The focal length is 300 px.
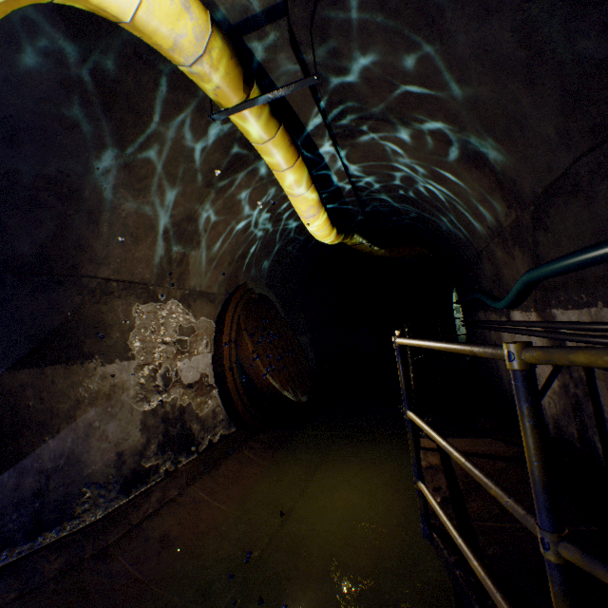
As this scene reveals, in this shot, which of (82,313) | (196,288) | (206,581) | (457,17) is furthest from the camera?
(196,288)

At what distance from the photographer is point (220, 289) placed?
5.56 meters

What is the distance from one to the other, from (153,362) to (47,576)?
7.02 feet

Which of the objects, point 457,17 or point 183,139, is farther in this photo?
point 183,139

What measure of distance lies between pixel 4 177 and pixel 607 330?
476 centimetres

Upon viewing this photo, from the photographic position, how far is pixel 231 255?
5.54m

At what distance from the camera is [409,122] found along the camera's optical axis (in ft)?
10.8

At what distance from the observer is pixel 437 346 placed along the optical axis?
1396 millimetres

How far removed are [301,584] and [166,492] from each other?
6.53 ft

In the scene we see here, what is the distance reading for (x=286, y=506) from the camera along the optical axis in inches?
156

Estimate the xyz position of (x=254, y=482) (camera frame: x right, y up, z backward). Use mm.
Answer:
(-753, -2689, -4590)

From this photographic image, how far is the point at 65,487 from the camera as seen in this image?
116 inches

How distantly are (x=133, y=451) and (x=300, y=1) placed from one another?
15.4 ft

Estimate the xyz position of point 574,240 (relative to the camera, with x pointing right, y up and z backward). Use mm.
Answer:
(2007, 469, -2258)

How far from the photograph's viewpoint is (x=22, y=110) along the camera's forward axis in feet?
8.04

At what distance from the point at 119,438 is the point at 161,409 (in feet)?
2.12

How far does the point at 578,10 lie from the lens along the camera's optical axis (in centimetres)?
158

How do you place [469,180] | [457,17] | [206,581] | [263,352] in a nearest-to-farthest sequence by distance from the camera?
[457,17] → [206,581] → [469,180] → [263,352]

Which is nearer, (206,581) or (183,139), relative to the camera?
(206,581)

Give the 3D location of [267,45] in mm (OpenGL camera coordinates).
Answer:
(-304, 2149, -2523)

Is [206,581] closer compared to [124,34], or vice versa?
[124,34]

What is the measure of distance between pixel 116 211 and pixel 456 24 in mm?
3471

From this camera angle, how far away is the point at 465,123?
278cm
